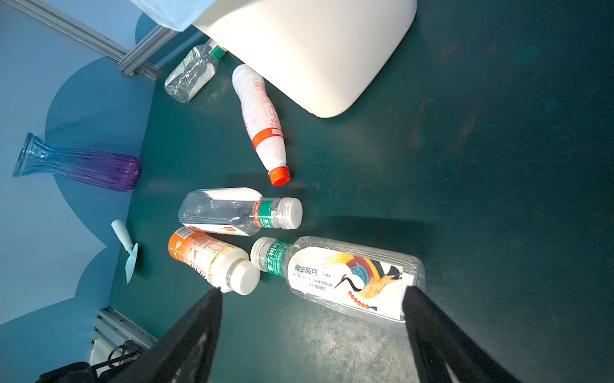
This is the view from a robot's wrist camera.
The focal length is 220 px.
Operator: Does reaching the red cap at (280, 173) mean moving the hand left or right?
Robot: The red cap at (280, 173)? left.
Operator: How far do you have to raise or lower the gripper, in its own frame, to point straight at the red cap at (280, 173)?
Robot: Shift 50 mm down.
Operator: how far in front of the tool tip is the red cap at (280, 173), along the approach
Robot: 226 mm or so.
